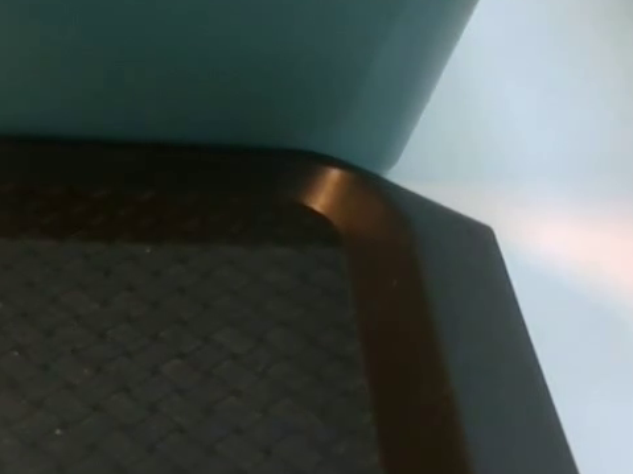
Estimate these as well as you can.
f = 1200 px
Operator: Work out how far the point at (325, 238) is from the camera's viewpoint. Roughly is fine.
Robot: 0.39 metres
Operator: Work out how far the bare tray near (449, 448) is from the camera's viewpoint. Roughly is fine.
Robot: 0.29 metres
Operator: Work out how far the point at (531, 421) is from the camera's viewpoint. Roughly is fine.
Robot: 0.30 metres
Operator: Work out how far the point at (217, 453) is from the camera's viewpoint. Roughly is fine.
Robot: 0.31 metres
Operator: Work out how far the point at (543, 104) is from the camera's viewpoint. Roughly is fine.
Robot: 0.49 metres
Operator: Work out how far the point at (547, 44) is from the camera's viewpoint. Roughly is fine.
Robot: 0.54 metres
